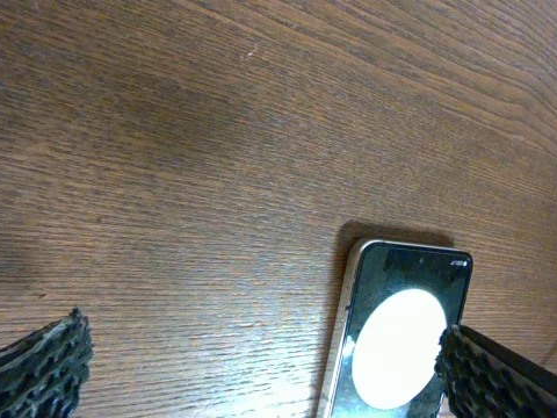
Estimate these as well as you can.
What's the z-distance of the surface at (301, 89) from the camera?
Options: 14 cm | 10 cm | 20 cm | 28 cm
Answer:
14 cm
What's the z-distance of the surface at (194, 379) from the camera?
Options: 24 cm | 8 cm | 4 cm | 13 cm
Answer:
13 cm
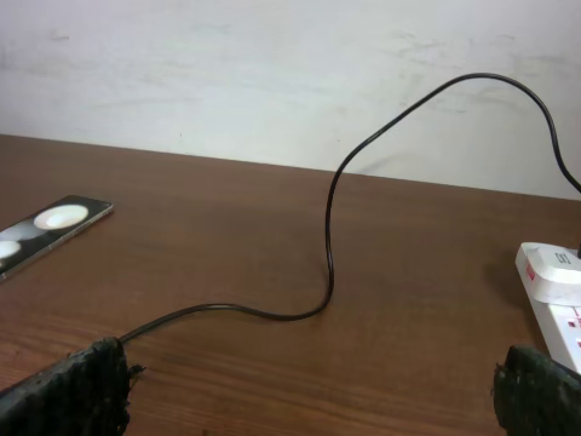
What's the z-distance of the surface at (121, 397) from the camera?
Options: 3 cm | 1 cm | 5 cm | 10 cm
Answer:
10 cm
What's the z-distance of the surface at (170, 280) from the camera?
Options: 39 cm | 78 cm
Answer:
39 cm
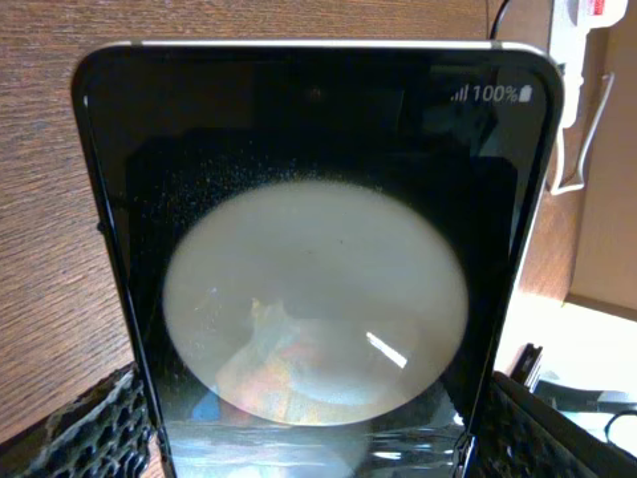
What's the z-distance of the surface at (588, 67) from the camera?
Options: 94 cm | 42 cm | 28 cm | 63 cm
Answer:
63 cm
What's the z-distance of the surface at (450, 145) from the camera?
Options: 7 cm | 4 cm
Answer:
7 cm
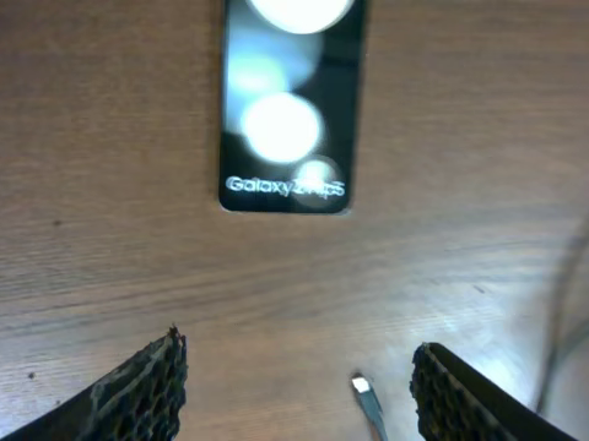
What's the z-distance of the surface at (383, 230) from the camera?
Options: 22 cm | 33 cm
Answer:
22 cm
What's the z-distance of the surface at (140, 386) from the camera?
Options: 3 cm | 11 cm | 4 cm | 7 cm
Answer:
7 cm
